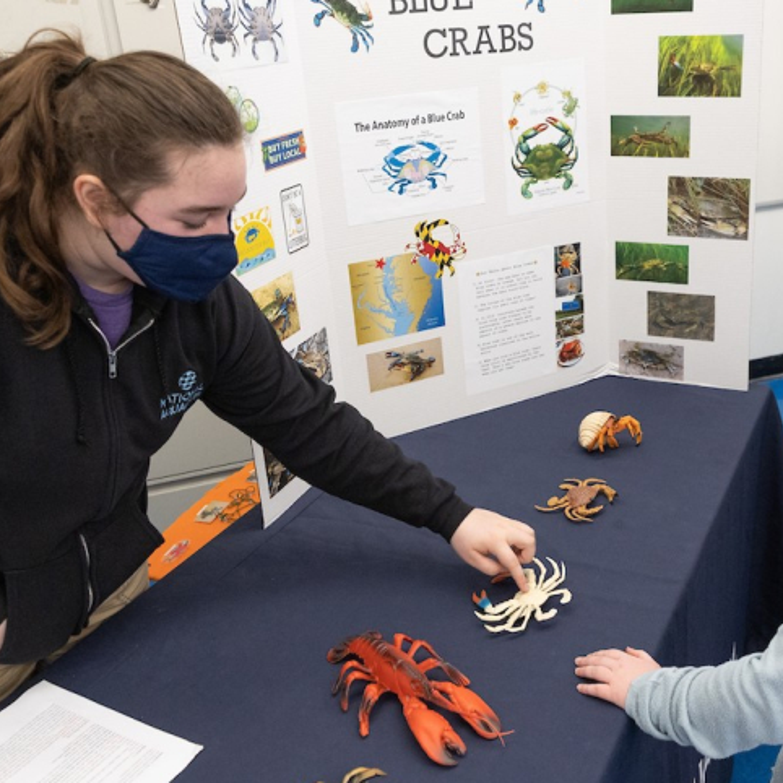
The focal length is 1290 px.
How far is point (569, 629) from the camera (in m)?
1.531
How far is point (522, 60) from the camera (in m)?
2.008
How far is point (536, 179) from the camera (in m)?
2.076
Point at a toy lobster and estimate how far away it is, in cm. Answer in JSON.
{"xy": [413, 691], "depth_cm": 140.2}
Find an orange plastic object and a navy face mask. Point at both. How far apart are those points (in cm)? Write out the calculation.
Orange plastic object: at (205, 520), depth ≈ 196.1 cm
Navy face mask: at (179, 260), depth ≈ 133.8 cm
Offset across the image ≈ 35.3 cm
Depth offset = 196.1 − 133.8 = 62.3 cm
Distance = √(offset across the image² + depth offset²) = √(35.3² + 62.3²) = 71.6 cm
